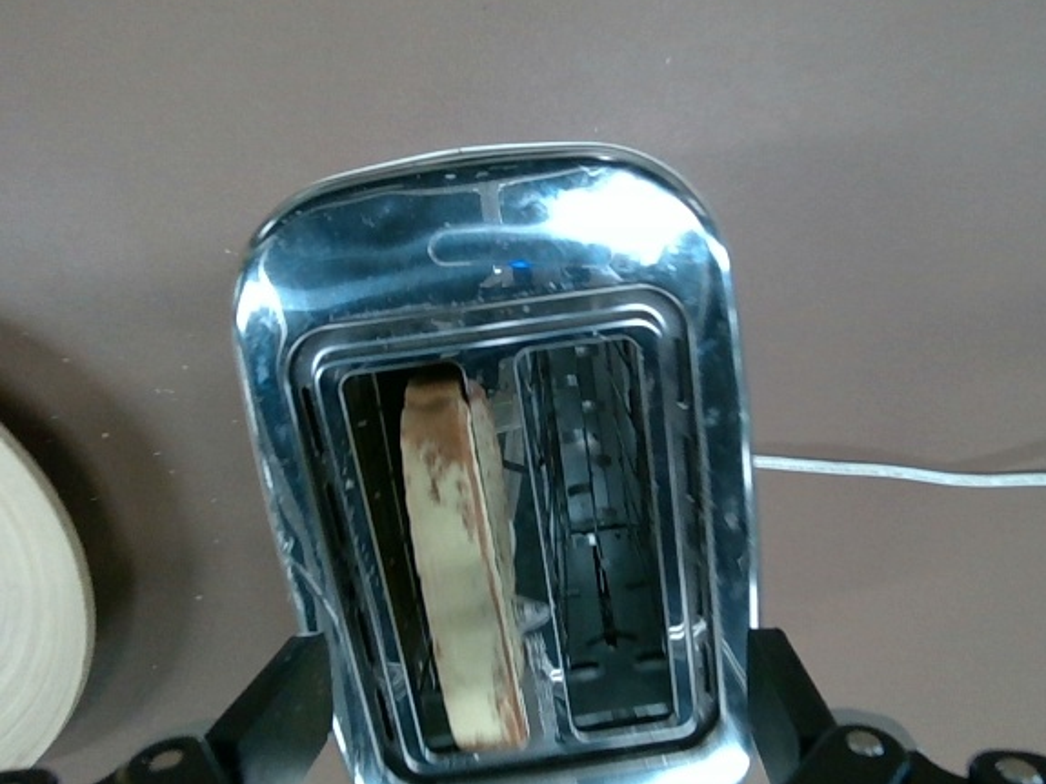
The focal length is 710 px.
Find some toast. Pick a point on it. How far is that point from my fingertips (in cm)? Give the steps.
Where the fingertips would meet: at (540, 643), depth: about 16.4 cm
Toast: at (466, 564), depth: about 19.4 cm
Ahead = object depth - fingertip depth = 19.4 - 16.4 = 3.0 cm
Right of the fingertips: about -2.2 cm
Down from the fingertips: about -1.1 cm
Straight-line distance = sqrt(ahead^2 + right^2 + down^2) = sqrt(3.0^2 + (-2.2)^2 + (-1.1)^2) = 3.9 cm
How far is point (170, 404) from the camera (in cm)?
38.7
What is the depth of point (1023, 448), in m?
0.424
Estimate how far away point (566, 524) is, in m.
0.248
